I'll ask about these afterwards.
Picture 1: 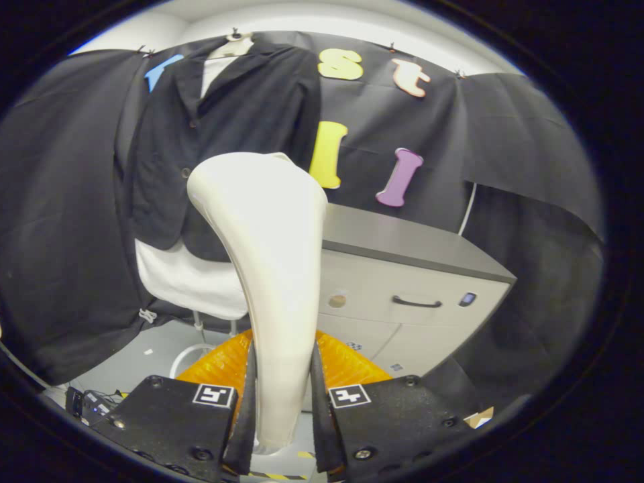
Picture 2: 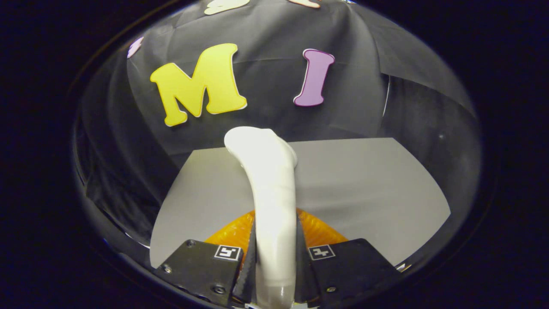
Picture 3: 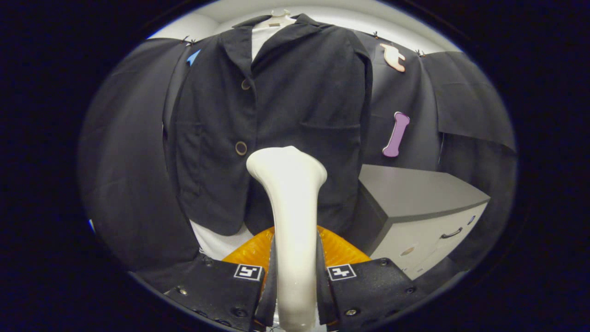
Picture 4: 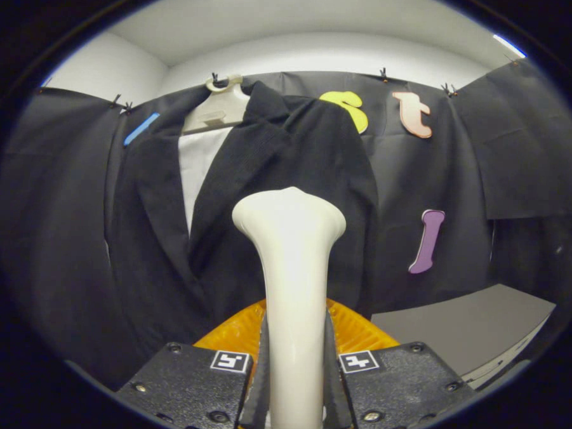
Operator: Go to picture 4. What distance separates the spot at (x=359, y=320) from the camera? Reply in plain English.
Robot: Estimated at 9.6cm.
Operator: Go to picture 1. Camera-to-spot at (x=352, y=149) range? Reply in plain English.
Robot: Maybe 82.5cm.
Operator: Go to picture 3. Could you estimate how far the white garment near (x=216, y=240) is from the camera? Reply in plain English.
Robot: I'd say 25.8cm.
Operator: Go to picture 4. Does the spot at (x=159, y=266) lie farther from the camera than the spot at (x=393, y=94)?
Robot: nope
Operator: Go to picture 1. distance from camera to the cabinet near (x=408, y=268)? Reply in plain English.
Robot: About 35.4cm.
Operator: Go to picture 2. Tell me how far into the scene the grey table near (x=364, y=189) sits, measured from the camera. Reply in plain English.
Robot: The camera is 15.9cm from the grey table near (x=364, y=189).
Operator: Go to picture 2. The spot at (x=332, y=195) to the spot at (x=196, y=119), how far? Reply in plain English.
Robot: Estimated: 55.2cm.
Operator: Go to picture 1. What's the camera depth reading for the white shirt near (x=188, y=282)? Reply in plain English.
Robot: Maybe 42.4cm.
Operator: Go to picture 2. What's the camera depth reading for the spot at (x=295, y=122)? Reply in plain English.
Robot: 63.6cm.
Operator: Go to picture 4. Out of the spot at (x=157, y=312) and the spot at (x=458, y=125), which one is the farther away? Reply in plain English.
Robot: The spot at (x=458, y=125) is the farther one.
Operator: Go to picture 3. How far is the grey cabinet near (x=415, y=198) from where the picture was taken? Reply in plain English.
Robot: Close to 21.3cm.
